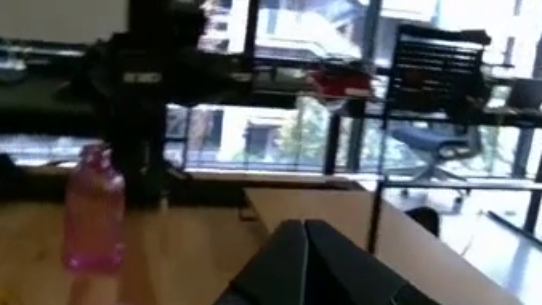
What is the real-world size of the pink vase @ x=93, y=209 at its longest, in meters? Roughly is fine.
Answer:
0.13 meters
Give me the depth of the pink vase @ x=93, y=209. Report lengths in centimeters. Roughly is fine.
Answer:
53 centimeters
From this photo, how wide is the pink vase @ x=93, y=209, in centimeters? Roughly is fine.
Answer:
6 centimeters
